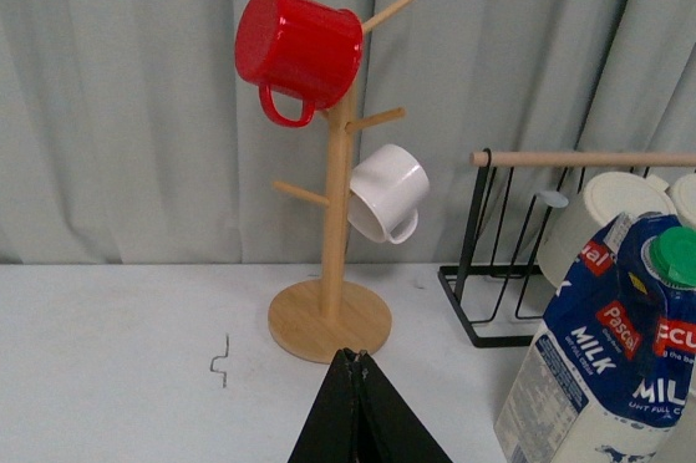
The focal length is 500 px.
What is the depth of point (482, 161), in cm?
44.8
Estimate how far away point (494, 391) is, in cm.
44.3
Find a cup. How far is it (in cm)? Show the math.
Position in the image: (390, 182)
Edges: (370, 239), (402, 148)
Size in the image = sqrt((402 - 370)^2 + (239 - 148)^2) = 96 px
True size: about 9.1 cm
Depth = focal length * true size / size in the image = 500 * 9.1 / 96 = 47.4 cm
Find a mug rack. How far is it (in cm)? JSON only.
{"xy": [569, 166], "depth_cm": 47.0}
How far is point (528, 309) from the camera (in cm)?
53.5
